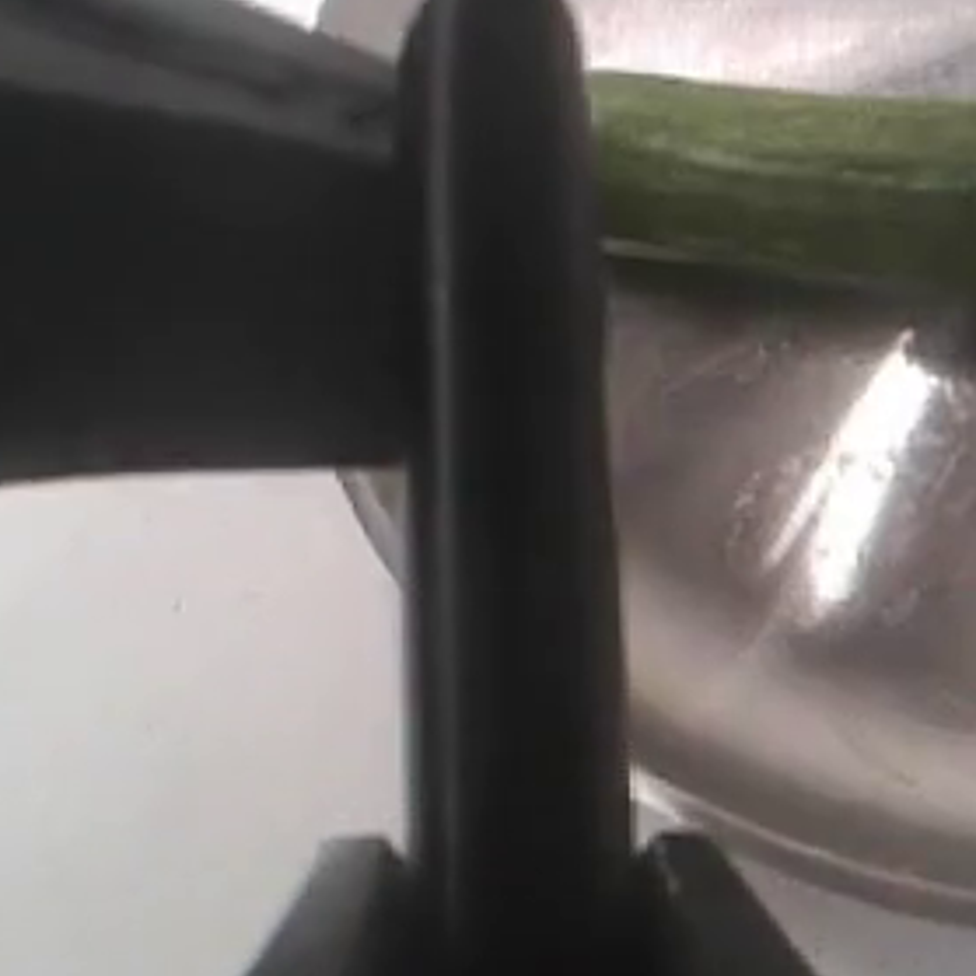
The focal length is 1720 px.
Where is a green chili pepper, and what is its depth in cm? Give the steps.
Position in the image: (848, 187)
Opposite edges: (843, 286), (857, 101)
Size in pixels = √((857 - 843)² + (286 - 101)²) = 186 px
Physical size ≈ 2.3 cm
Depth = focal length × physical size / size in pixels = 1720 × 2.3 / 186 = 21.3 cm
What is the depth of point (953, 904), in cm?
20.1
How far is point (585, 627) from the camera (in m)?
0.10
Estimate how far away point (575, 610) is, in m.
0.10
